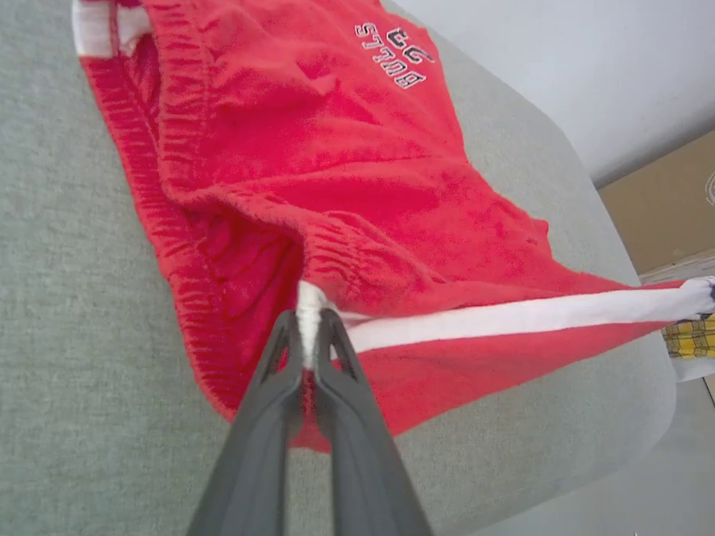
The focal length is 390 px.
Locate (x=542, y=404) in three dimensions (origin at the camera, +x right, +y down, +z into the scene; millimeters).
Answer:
(132, 98, 295)

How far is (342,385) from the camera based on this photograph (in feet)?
0.253

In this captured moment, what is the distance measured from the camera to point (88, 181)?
0.138 meters

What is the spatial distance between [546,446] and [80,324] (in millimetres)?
297

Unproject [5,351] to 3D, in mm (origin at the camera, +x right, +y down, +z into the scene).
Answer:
(-111, 26, 113)

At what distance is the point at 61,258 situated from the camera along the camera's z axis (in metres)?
0.127

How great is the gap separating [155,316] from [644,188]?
127.0 centimetres

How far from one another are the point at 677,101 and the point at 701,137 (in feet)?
0.509

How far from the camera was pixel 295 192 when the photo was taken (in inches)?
6.92

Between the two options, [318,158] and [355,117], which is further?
[355,117]

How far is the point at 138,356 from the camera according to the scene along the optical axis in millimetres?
137

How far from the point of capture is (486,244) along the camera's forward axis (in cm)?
26.5

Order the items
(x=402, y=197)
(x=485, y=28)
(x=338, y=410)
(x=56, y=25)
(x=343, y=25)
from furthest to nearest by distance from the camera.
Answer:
1. (x=485, y=28)
2. (x=343, y=25)
3. (x=402, y=197)
4. (x=56, y=25)
5. (x=338, y=410)

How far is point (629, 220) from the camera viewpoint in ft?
3.621

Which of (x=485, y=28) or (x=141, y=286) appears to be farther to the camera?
(x=485, y=28)

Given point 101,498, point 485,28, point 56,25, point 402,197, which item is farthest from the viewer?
point 485,28

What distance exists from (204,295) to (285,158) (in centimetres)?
7.8

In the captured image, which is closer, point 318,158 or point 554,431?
point 318,158

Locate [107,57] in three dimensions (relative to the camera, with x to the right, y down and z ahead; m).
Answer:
(-0.104, -0.088, 0.152)

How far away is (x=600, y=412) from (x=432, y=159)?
0.264 meters

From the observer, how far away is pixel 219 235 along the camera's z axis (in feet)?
0.495

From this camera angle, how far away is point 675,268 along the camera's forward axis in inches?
40.23

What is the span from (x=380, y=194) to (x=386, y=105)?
7.5 cm
